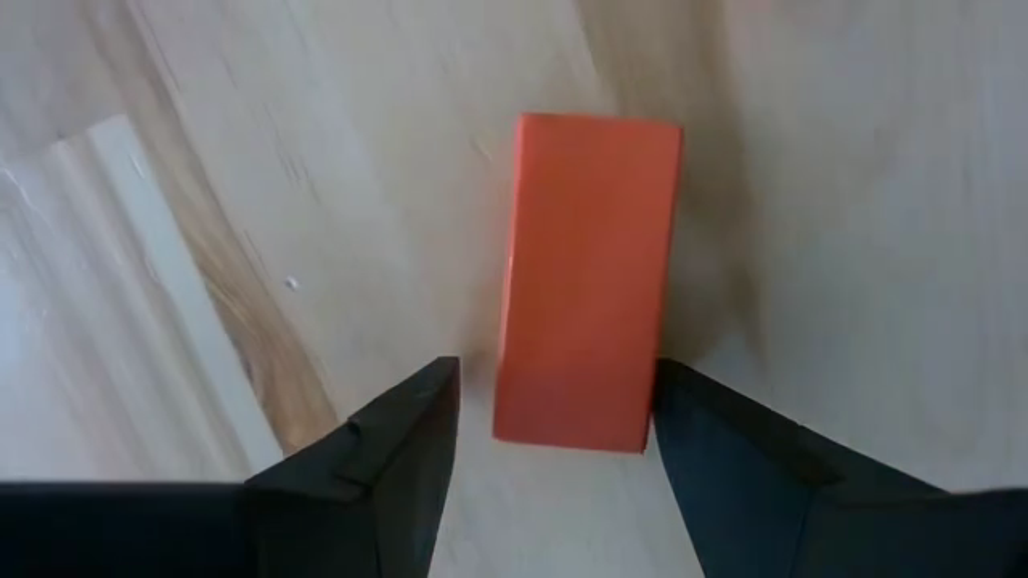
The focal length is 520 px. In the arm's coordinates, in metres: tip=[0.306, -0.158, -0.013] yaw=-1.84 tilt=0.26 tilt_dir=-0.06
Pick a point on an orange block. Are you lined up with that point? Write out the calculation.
Orange block: pixel (598, 162)
Going straight down, the gripper lands at: (565, 384)
Gap right in the picture ≈ 0.005 m
Gap up in the picture ≈ 0.043 m
Picture right, in the arm's axes = (cos(yaw), sin(yaw)) = (cos(-1.84), sin(-1.84)) = (-0.266, -0.964)
Picture up, in the arm's axes = (-sin(yaw), cos(yaw)) = (0.964, -0.266)
Move = gap right * picture right + gap up * picture up = 0.005 * (-0.266, -0.964) + 0.043 * (0.964, -0.266) = (0.040, -0.016) m
Target = tip + move = (0.306, -0.158) + (0.040, -0.016) = (0.346, -0.174) m
Distance to move = sqrt(0.040^2 + (-0.016)^2) = 0.043 m
Lined up (within 0.02 m)? 0.043 >= 0.02, so no
